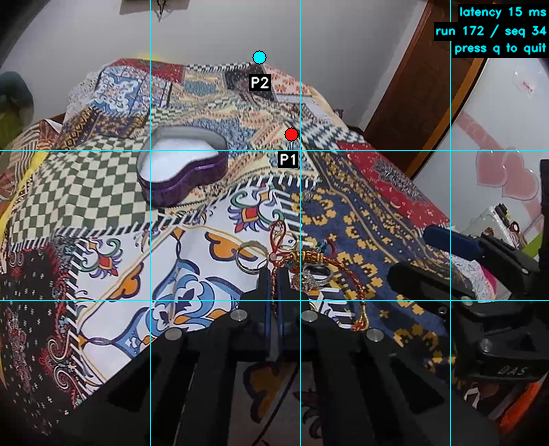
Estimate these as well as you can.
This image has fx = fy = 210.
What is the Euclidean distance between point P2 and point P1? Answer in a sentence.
Going straight from point P2 to point P1 covers 51.8 inches.

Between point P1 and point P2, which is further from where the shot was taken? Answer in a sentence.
Between point P1 and point P2, the one that lies farther from the camera is point P2.

